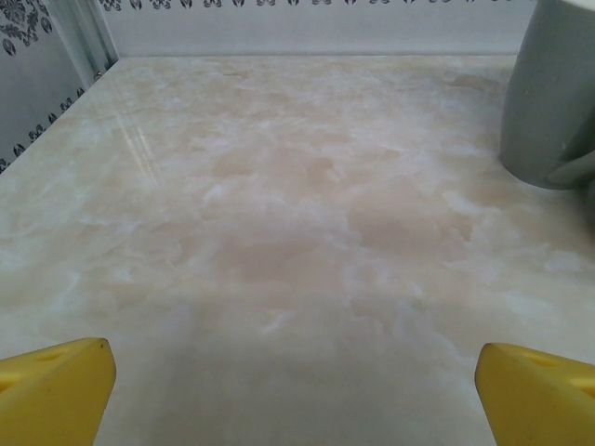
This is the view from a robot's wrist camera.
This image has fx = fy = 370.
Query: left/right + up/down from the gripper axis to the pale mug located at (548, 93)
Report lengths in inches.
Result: Go 5.1 in to the right and 2.0 in up.
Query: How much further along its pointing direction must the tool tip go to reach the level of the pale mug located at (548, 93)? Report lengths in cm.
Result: Estimated 12.8 cm.
